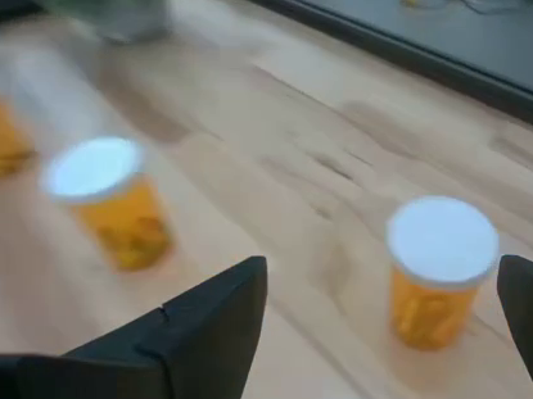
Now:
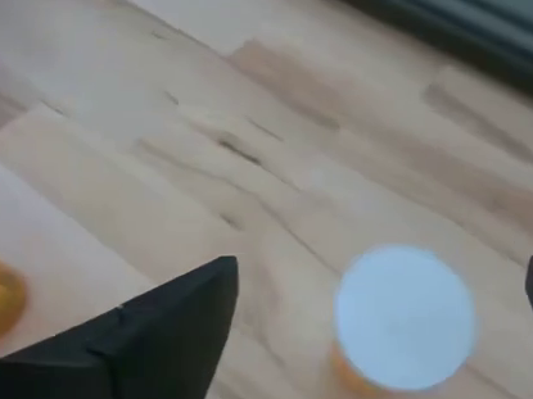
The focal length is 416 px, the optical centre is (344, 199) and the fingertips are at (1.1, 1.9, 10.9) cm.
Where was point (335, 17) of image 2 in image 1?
[426, 90]
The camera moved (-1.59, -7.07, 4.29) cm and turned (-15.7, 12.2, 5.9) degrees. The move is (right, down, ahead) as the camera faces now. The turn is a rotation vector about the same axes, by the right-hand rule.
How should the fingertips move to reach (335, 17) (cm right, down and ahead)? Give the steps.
Match in image 1: (426, 90)
Lens distortion: small
With the camera's turn undone = (426, 90) rotated by (15.7, -12.2, -5.9) degrees = (321, -46)
Parallax in y = -46 - 17 = -63 px
Pixels from centre = -46 - 199 = -245 px
Depth = (focal length × move down - pixels from centre × move ahead) / parallax = (416 × (-7.07) - (-245) × 4.29) / (-63) = (-2941.12 - (-1051.05)) / (-63) = -1890.07 / (-63) = 30.0 cm
Right of the camera ≈ -0.6 cm
Down from the camera ≈ -13.3 cm
From the fingertips = (right, down, depth) - fingertips = (-0.6, -13.3, 30.0) - (1.1, 1.9, 10.9) = (-1.7, -15.2, 19.1) cm
If I closed now, would that point be between the fingertips? no
